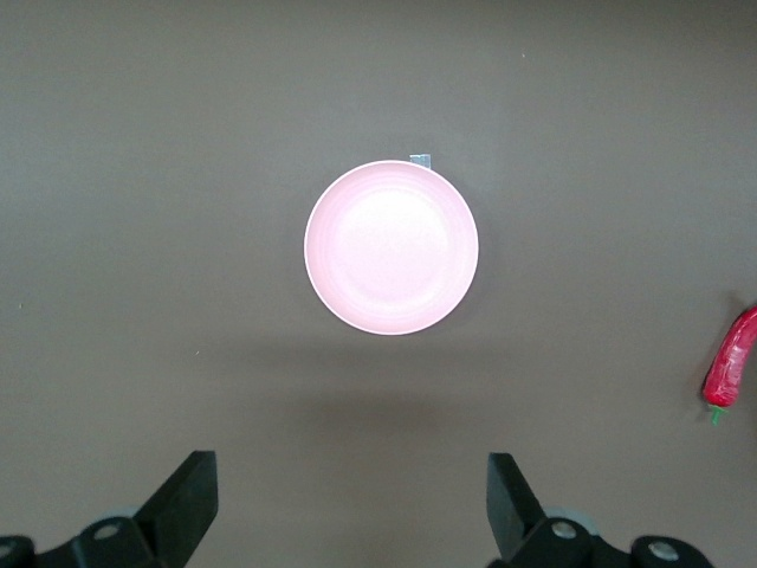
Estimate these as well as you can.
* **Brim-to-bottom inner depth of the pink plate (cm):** 1.3
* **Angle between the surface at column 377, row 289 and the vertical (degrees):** 89
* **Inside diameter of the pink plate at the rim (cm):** 18.3
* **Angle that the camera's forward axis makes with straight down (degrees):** 5
